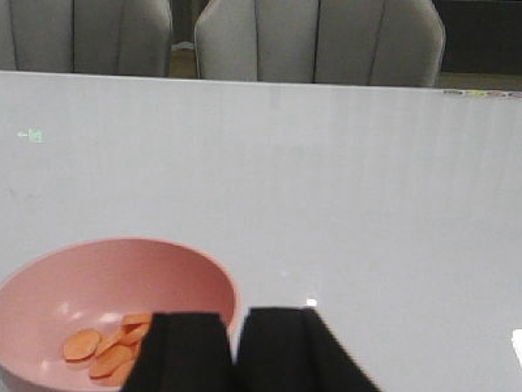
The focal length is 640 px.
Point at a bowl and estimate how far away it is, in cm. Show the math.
Position in the image: (85, 284)
Opposite edges: (6, 384), (194, 250)
Apparent size = sqrt((194 - 6)**2 + (384 - 250)**2) = 231 px
True size ~ 13.1 cm
Depth = focal length * true size / apparent size = 640 * 13.1 / 231 = 36.3 cm
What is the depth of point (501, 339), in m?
0.402
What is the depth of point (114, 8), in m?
1.272
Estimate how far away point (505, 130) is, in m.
0.719
